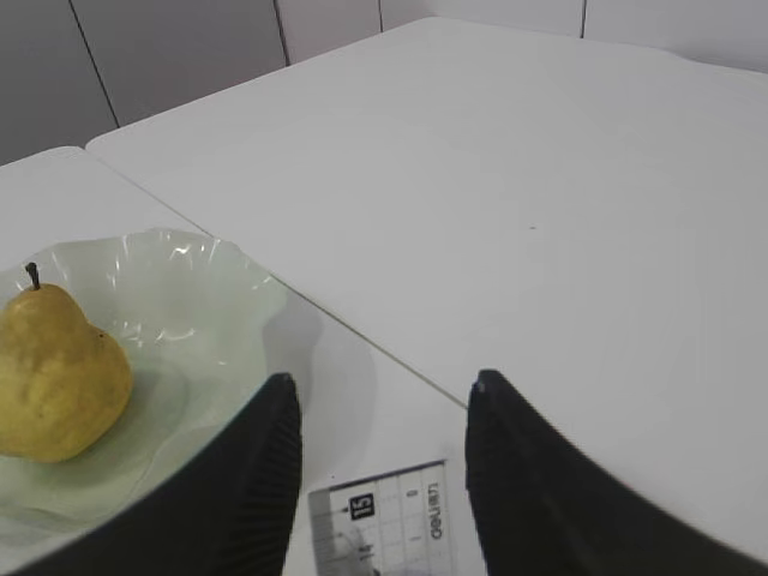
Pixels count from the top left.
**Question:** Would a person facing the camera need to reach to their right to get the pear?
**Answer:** yes

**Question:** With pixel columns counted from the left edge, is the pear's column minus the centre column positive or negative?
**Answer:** negative

